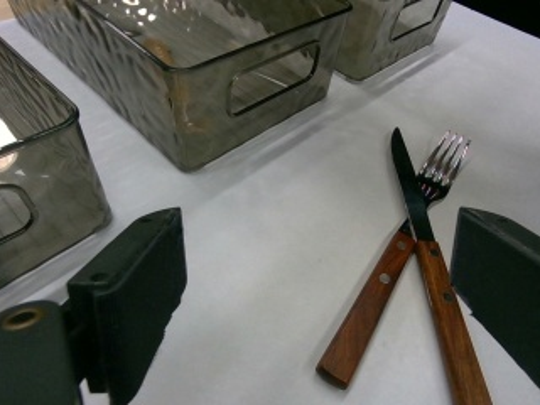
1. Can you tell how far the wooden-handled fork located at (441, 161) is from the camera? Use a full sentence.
The camera is separated from the wooden-handled fork located at (441, 161) by 27.5 cm.
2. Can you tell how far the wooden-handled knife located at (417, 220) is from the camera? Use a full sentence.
The camera is separated from the wooden-handled knife located at (417, 220) by 22.6 cm.
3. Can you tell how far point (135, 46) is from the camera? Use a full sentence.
The camera is separated from point (135, 46) by 19.9 cm.
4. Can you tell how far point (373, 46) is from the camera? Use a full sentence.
The camera is separated from point (373, 46) by 30.8 cm.
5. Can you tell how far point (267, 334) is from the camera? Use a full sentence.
The camera is separated from point (267, 334) by 18.3 cm.
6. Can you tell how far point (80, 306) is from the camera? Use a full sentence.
The camera is separated from point (80, 306) by 6.5 cm.
